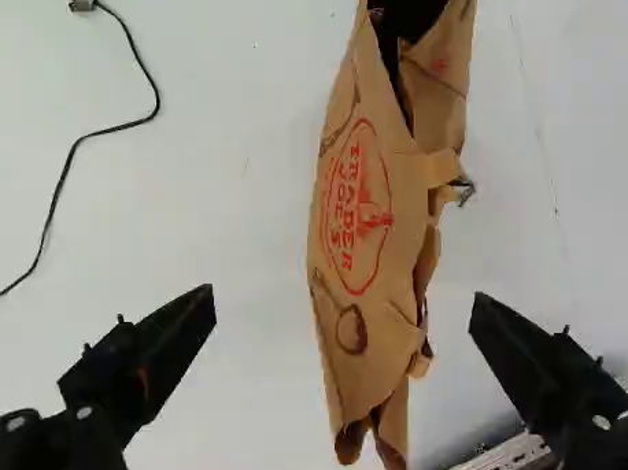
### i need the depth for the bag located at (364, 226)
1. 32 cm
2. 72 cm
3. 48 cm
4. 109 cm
1

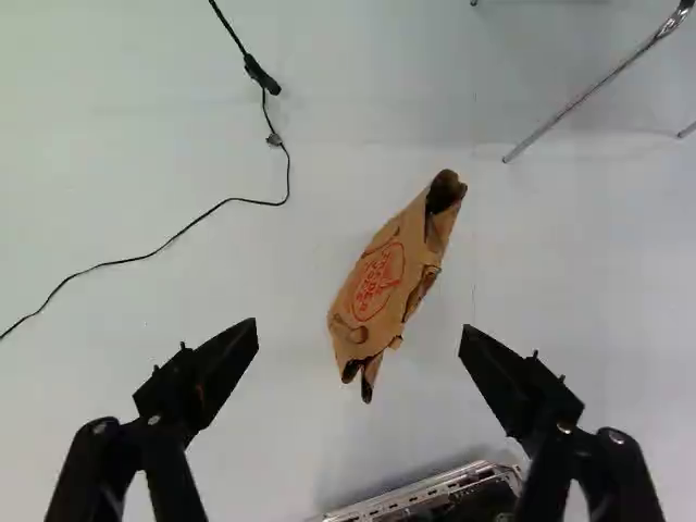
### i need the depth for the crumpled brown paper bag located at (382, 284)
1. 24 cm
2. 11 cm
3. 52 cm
3

